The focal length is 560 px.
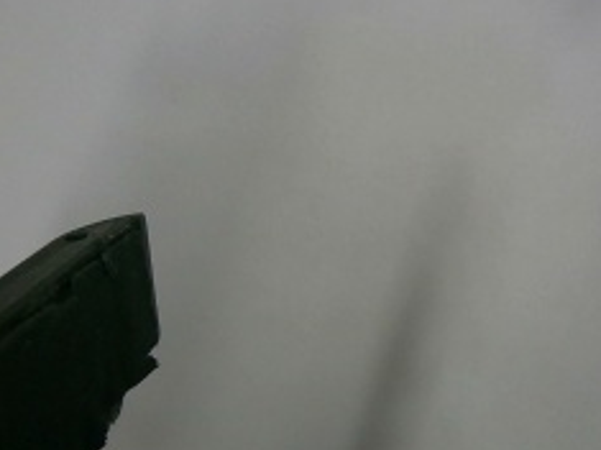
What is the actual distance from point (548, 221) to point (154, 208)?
137 millimetres

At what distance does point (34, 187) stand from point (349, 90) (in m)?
0.12

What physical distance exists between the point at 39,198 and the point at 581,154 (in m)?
0.19

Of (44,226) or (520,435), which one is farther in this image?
(44,226)

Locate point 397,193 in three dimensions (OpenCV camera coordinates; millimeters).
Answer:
(34, -11, 193)

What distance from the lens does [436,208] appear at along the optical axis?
19.0cm

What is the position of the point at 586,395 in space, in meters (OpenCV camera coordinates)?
(0.095, 0.057, 0.174)

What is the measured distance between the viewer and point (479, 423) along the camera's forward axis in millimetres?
175

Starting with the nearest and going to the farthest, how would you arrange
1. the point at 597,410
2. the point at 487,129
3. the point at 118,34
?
1. the point at 597,410
2. the point at 487,129
3. the point at 118,34

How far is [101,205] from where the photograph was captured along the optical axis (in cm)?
20.2

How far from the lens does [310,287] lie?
189mm

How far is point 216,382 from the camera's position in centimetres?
18.6

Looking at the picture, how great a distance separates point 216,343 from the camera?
0.19 m

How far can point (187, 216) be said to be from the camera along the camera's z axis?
0.20m

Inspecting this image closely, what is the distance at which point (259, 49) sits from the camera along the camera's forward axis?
8.21 inches

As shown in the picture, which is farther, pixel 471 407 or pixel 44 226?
pixel 44 226

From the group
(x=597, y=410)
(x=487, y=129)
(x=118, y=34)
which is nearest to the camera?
(x=597, y=410)

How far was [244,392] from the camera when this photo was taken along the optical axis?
185 millimetres

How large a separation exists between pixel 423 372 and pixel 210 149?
10.6cm

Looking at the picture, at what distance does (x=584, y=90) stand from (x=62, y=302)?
0.19m

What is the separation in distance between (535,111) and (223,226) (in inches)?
4.69

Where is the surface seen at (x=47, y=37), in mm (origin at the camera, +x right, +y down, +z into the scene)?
(-92, -69, 217)
